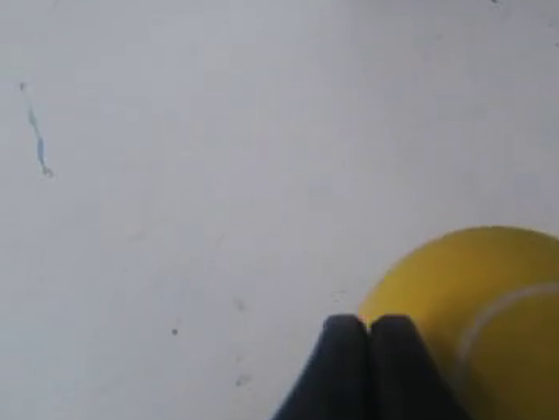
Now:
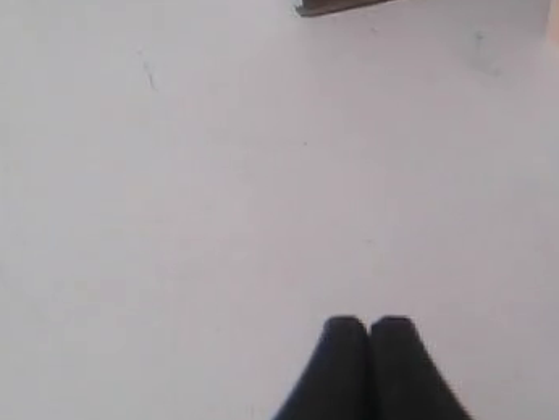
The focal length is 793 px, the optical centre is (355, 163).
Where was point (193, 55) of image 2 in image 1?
[145, 77]
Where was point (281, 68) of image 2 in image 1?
[320, 95]
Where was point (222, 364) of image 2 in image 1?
out of view
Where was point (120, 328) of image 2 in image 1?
out of view
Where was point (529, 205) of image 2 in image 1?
out of view
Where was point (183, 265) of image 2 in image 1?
out of view
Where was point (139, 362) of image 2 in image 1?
out of view
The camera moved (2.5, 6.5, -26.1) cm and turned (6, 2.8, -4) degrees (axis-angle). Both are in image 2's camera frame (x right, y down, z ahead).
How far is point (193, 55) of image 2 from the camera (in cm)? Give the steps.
Match in image 1: (145, 77)
Lens distortion: small
Corrected for the turn = (145, 77) rotated by (-6, -2.8, 4) degrees = (108, 144)
Disparity in y = 144 - 55 = 89 px
Pixels from centre = 144 - 163 = -19 px
Depth = (focal length * move down - pixels from centre * move ahead) / disparity = (793 * 6.5 - (-19) * (-26.1)) / 89 = (5154.5 - 495.9) / 89 = 4658.6 / 89 = 52.3 cm
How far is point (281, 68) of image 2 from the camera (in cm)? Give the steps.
Match in image 1: (320, 95)
Lens distortion: small
Corrected for the turn = (320, 95) rotated by (-6, -2.8, 4) degrees = (283, 174)
Disparity in y = 174 - 68 = 106 px
Pixels from centre = 174 - 163 = 11 px
Depth = (focal length * move down - pixels from centre * move ahead) / disparity = (793 * 6.5 - 11 * (-26.1)) / 106 = (5154.5 - (-287.1)) / 106 = 5441.6 / 106 = 51.3 cm
